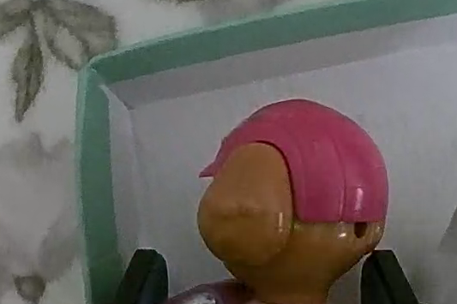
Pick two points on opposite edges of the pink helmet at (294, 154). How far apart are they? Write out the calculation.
True span: about 3.3 cm
Edge pixels: (235, 127), (387, 197)
Span in the image = sqrt((387 - 235)^2 + (197 - 127)^2) = 167 px
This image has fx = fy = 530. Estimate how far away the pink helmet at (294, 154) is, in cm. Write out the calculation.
Depth = focal length * true span / span in the image = 530 * 3.3 / 167 = 10.5 cm
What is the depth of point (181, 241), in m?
0.14
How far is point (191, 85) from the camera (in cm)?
14.2
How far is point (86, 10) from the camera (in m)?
0.16
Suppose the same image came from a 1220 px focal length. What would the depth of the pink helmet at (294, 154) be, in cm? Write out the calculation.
Depth = focal length * true span / span in the image = 1220 * 3.3 / 167 = 24.1 cm
